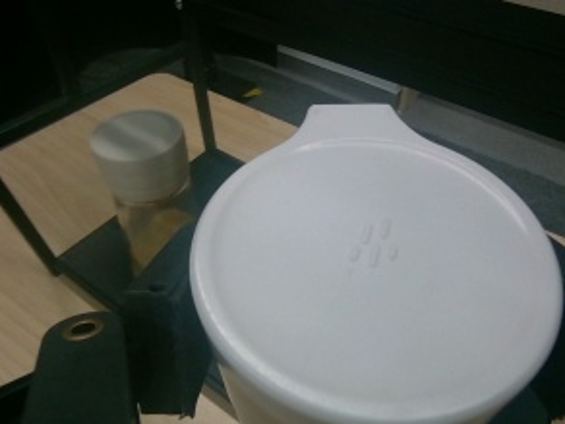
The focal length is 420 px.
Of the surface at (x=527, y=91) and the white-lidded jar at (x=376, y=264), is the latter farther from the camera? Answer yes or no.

no

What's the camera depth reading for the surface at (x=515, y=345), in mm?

roughly 58 millimetres

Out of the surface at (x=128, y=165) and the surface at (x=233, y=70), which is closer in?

the surface at (x=128, y=165)

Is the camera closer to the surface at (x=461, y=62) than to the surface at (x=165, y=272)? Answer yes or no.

no

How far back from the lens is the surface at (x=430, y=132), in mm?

roughly 1676 millimetres

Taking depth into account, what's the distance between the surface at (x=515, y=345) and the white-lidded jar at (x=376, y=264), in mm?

roughly 24 millimetres

